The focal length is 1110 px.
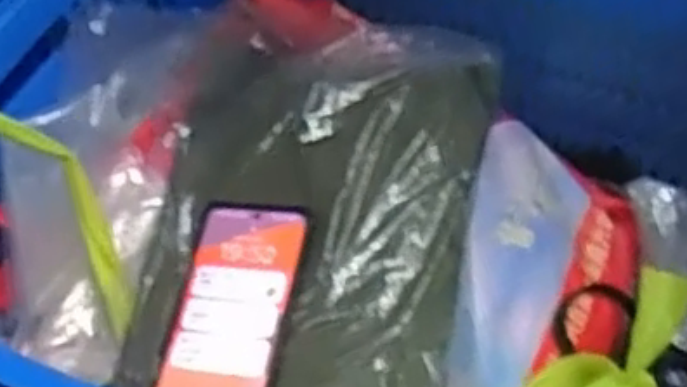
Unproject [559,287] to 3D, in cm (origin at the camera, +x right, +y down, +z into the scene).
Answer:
(14.8, 6.4, 75.4)

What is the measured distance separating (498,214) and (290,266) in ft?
0.497

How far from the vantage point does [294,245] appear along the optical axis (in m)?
0.719

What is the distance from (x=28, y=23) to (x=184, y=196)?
15.2 cm

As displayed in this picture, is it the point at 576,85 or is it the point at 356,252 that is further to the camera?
the point at 576,85

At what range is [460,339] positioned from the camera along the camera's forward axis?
28.02 inches

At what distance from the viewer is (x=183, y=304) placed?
2.358ft

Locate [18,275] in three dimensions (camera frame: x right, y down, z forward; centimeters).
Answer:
(-21.9, 5.5, 76.1)

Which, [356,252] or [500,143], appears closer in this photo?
[356,252]

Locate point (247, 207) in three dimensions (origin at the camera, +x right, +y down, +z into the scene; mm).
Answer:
(-63, 9, 737)

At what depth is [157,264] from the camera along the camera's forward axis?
76.0 cm

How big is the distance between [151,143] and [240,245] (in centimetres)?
12.8

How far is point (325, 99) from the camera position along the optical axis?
73.7cm

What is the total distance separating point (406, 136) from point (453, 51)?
0.065 metres

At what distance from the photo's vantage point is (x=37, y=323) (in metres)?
0.766

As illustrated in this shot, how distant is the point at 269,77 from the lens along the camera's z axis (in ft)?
2.555

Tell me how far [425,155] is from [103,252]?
0.728 feet

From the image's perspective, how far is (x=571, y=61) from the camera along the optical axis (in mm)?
783

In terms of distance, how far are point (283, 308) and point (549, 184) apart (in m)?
0.223

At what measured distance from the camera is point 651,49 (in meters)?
0.738

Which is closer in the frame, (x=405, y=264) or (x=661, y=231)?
(x=405, y=264)
